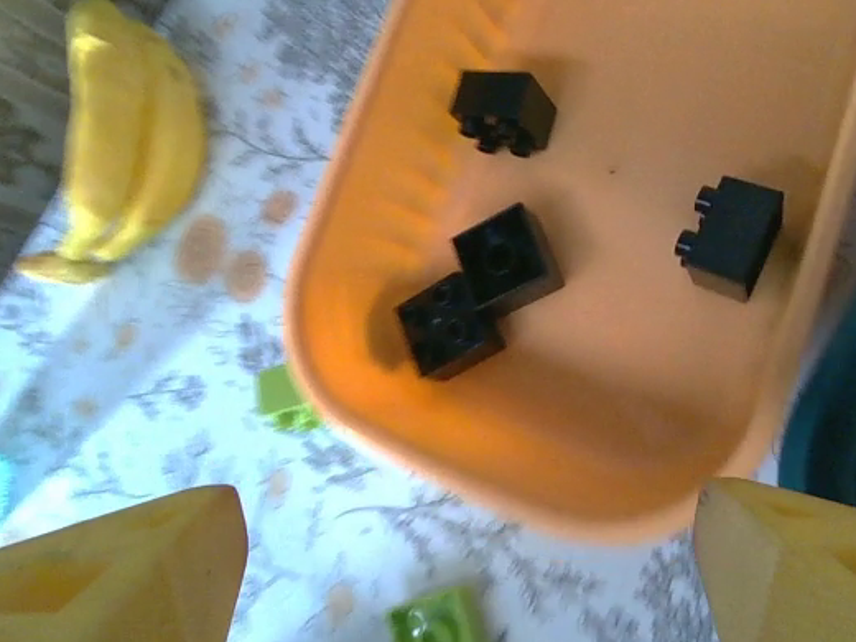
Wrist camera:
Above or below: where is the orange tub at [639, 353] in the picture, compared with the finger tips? The orange tub at [639, 353] appears above the finger tips in the picture.
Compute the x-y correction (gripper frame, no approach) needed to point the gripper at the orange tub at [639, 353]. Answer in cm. The gripper should go 6.4 cm to the right and 5.3 cm down.
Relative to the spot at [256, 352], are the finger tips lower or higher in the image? The finger tips are lower in the image.
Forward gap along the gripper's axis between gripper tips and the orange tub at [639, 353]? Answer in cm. Close to 12.7 cm.
